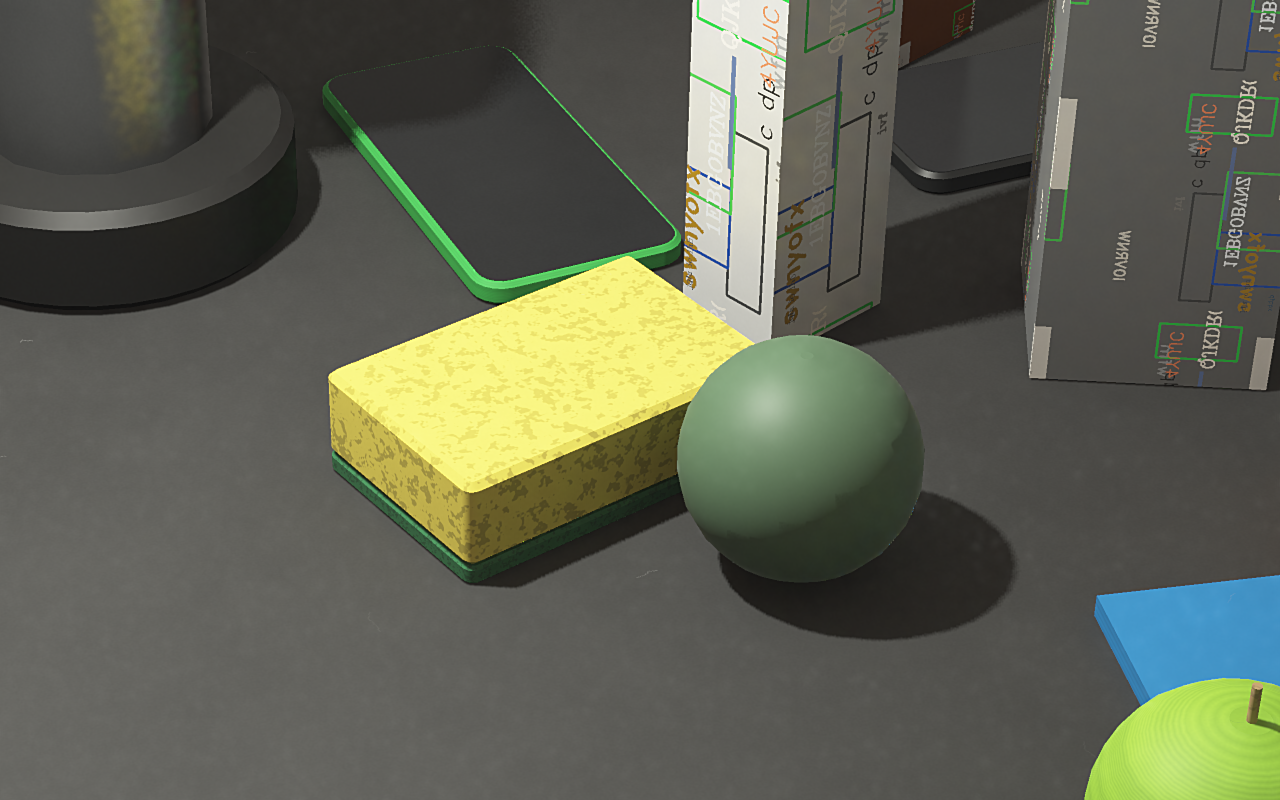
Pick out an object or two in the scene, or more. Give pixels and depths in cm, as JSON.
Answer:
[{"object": "phone", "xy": [497, 171], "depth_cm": 100.9}, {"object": "sponge", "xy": [529, 416], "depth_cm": 85.0}]

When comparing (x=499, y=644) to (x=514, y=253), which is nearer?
(x=499, y=644)

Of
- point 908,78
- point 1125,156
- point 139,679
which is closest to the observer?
point 139,679

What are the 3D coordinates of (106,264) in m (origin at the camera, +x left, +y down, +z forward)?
(0.161, -0.041, 0.938)

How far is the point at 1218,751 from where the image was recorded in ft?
2.28

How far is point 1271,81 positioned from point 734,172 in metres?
0.16

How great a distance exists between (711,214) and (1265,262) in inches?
6.43

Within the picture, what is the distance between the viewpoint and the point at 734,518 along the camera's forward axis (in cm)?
81.3

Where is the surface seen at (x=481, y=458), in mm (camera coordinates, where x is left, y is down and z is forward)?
(43, 16, 833)

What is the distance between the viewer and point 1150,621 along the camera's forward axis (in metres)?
0.82

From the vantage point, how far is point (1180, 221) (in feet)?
2.94

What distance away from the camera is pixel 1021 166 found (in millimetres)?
1024

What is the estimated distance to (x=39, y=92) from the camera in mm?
934

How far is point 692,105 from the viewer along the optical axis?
91.3cm

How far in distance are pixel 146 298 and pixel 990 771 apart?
1.039 ft

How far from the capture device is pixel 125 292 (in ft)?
3.10

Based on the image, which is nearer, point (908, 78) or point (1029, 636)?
point (1029, 636)

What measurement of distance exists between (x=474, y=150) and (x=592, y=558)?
0.21 m
